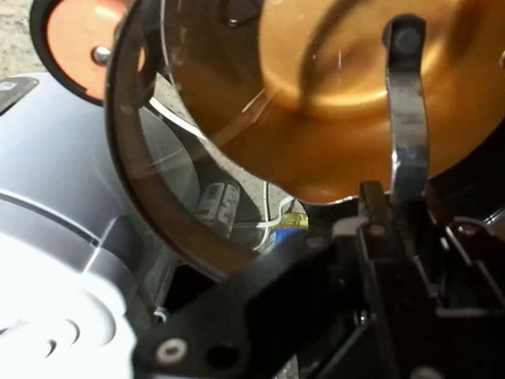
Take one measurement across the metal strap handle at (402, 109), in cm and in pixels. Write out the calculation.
Actual size ≈ 1.2 cm
Opposite edges: (389, 110), (425, 109)
Apparent size = √((425 - 389)² + (110 - 109)²) = 36 px
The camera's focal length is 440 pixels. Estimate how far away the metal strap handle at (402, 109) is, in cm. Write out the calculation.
Depth = focal length · actual size / apparent size = 440 · 1.2 / 36 = 14.7 cm
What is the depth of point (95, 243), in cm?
33.8
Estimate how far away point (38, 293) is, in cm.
32.1
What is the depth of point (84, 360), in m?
0.361
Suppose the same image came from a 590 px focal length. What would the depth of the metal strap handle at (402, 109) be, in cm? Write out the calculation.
Depth = focal length · actual size / apparent size = 590 · 1.2 / 36 = 19.7 cm
